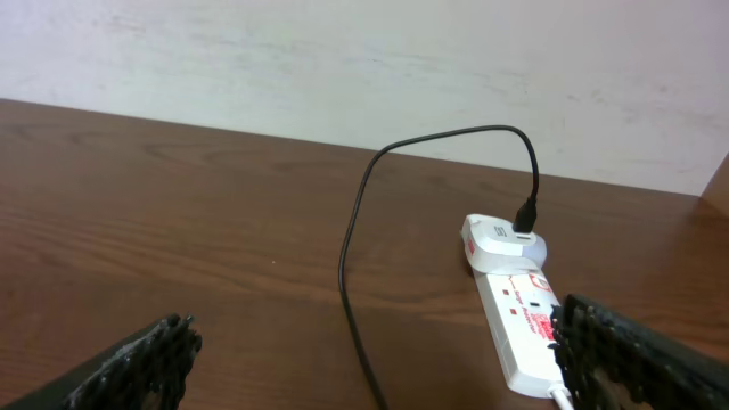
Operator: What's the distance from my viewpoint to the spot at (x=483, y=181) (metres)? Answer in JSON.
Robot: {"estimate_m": 0.559}
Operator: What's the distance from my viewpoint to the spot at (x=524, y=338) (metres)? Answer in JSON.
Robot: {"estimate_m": 0.275}
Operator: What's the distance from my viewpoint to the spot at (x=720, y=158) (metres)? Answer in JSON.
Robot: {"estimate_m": 0.573}
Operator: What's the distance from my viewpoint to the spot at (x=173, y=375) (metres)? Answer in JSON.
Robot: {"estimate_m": 0.090}
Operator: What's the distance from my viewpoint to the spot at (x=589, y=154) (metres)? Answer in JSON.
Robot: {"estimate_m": 0.588}
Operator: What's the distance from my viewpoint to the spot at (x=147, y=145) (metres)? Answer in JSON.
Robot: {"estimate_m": 0.533}
